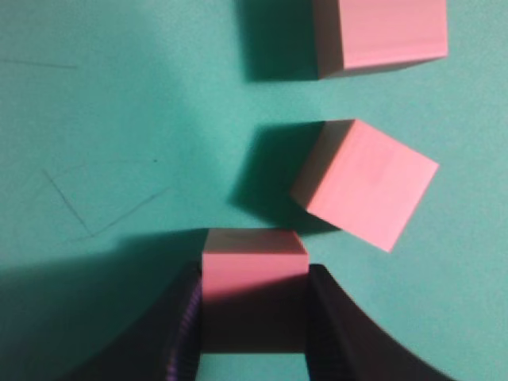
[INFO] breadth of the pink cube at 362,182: 0.038 m
